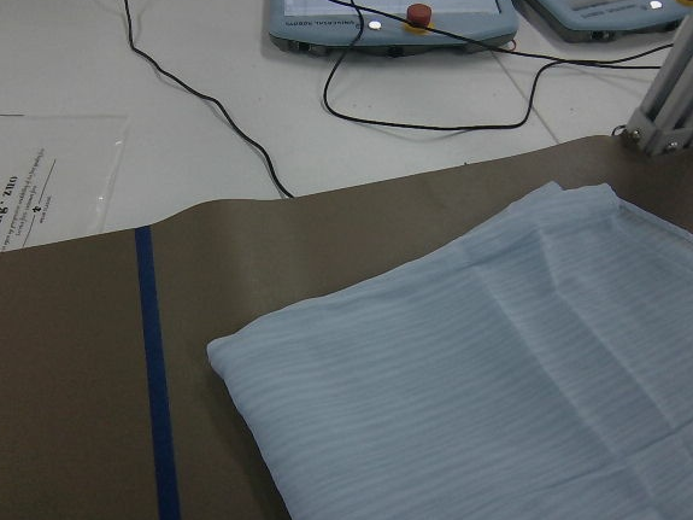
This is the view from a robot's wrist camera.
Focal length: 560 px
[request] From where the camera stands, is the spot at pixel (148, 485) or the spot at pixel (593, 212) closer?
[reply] spot at pixel (148, 485)
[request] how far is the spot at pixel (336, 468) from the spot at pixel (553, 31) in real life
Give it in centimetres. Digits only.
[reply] 64.8
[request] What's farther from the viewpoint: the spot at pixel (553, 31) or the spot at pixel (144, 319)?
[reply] spot at pixel (553, 31)
